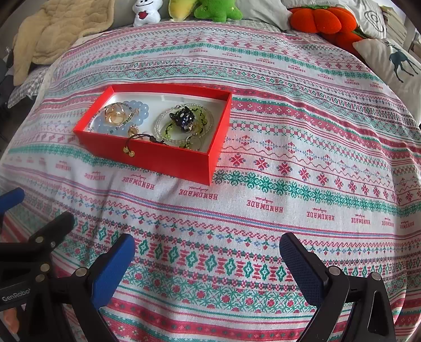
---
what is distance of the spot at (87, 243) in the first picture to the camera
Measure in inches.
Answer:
5.9 inches
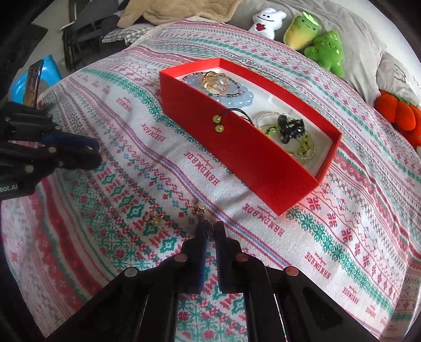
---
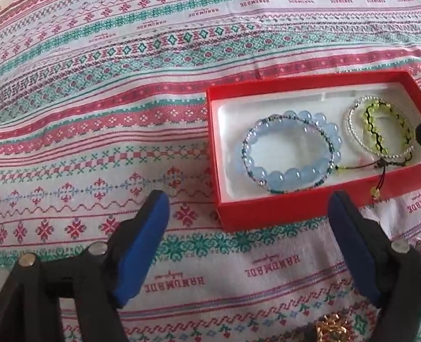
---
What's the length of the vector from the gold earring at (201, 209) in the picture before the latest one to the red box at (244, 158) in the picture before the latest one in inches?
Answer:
2.1 inches
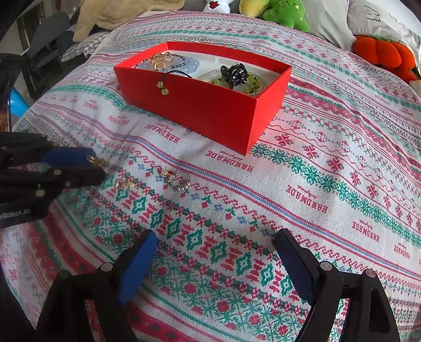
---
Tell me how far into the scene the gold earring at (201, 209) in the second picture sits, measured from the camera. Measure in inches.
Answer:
5.1 inches
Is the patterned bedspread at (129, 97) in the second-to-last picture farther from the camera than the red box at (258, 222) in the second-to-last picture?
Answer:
yep
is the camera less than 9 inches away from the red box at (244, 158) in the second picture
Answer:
yep
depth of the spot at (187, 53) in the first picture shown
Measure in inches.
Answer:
12.5 inches
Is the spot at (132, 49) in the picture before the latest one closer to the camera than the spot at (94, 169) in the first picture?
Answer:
nope
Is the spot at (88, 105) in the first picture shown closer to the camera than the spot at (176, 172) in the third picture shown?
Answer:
nope
